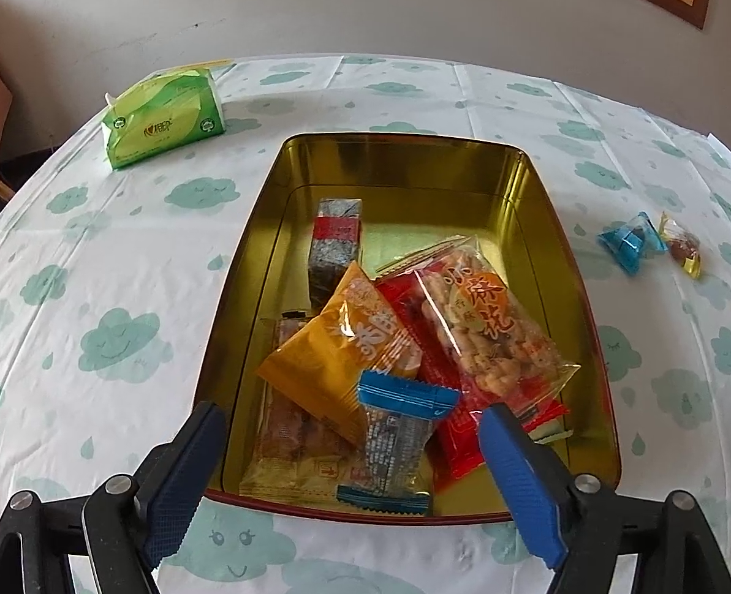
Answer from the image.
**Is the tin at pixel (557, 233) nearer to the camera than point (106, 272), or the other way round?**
tin at pixel (557, 233)

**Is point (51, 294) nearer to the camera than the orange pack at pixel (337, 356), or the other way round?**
orange pack at pixel (337, 356)

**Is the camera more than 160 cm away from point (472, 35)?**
No.

